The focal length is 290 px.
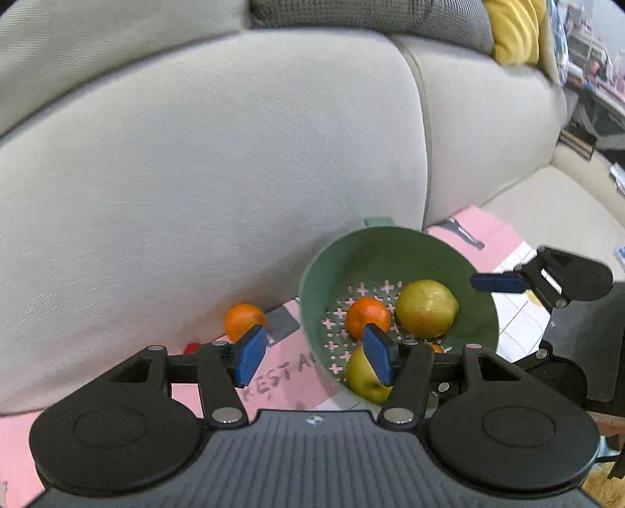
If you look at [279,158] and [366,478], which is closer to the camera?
[366,478]

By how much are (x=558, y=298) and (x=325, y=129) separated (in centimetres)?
25.2

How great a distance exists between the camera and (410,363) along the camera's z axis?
0.281 feet

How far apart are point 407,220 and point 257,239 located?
221 millimetres

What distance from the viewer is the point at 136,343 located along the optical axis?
25.0 centimetres

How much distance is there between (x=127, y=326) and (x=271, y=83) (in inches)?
10.54

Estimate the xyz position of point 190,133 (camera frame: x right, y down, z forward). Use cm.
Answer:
(-10.5, -10.9, 21.6)

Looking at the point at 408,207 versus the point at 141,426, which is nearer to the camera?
the point at 141,426

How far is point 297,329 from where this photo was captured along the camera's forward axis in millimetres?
308

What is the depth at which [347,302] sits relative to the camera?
322 millimetres

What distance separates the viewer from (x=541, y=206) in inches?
19.58

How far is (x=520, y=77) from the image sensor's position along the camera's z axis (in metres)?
0.445

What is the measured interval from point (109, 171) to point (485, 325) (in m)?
0.364

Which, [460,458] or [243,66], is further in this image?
[243,66]

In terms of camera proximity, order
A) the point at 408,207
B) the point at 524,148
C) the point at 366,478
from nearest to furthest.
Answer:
the point at 366,478, the point at 408,207, the point at 524,148

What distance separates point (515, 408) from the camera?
0.054 metres

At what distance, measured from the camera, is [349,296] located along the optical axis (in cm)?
32.6

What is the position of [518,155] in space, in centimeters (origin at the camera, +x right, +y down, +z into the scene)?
(45.0, -23.8, 51.1)

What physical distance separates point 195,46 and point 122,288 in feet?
0.782

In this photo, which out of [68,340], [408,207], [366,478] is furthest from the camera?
[408,207]

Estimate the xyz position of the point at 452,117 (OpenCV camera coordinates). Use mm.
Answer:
(204, -216, 368)

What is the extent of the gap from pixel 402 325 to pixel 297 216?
153 millimetres

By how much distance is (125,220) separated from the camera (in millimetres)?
208
